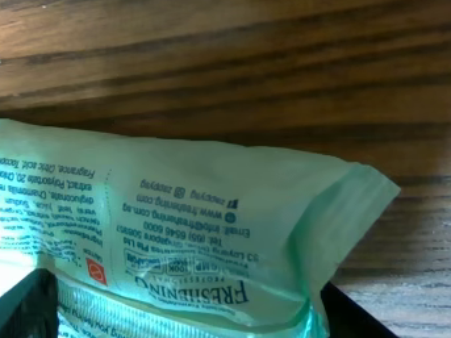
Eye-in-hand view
I'm aiming for the mint-green packet at <99, 217>: left or right from here? Tell me briefly. Left, that's it.
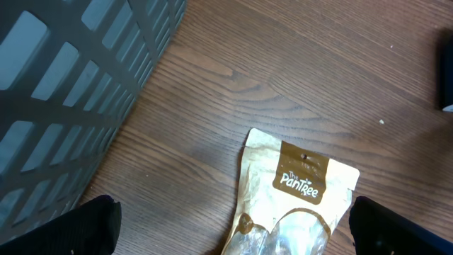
I'm aiming for the tan snack pouch at <301, 187>: left or right from here? Tell me briefly. Right, that's it.
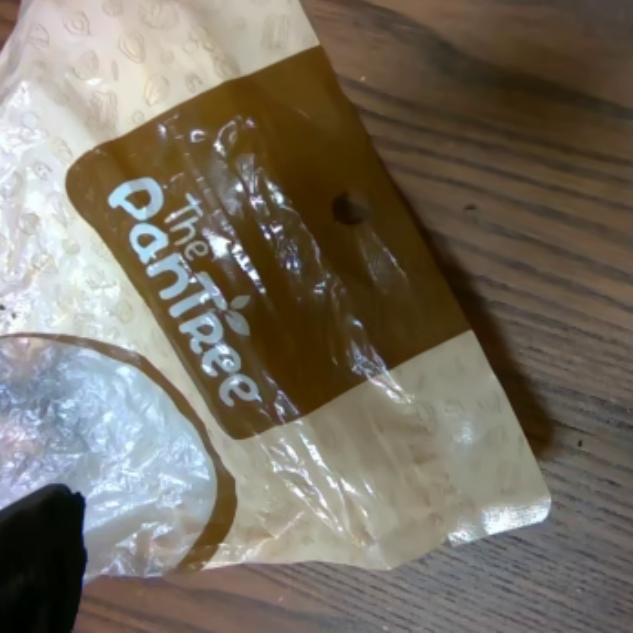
I'm aiming for the bag at <212, 294>: left or right from here? Tell me briefly. Left, that's it.
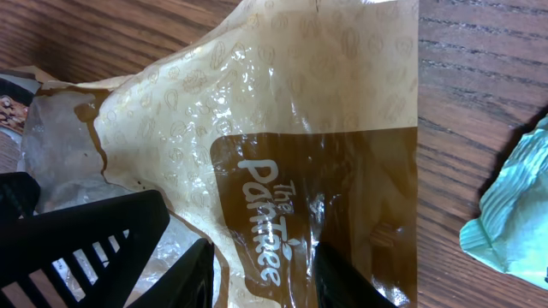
I'm aiming for the teal packet at <514, 214>: left or right from here? Tell me briefly. Right, that's it.
